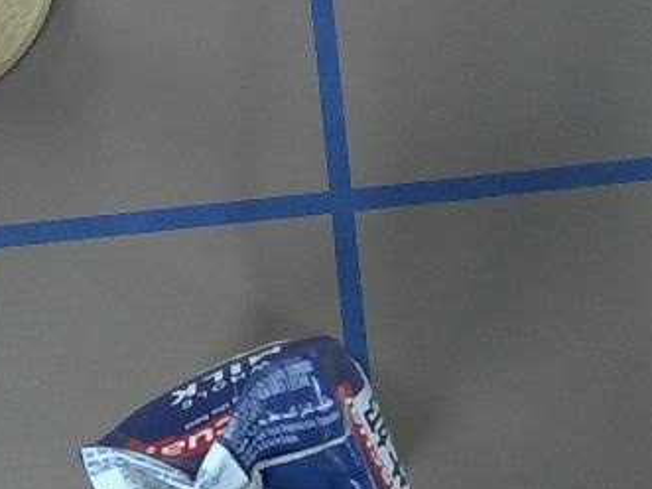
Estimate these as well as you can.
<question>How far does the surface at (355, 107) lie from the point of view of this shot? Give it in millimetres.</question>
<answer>415</answer>
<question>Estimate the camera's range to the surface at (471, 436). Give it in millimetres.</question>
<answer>400</answer>
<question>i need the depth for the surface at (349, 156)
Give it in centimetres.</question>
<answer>41.2</answer>
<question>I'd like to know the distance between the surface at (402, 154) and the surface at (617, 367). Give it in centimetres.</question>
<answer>13.1</answer>
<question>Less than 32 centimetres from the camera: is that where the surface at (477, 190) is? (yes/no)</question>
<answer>no</answer>
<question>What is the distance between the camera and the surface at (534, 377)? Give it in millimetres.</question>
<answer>403</answer>
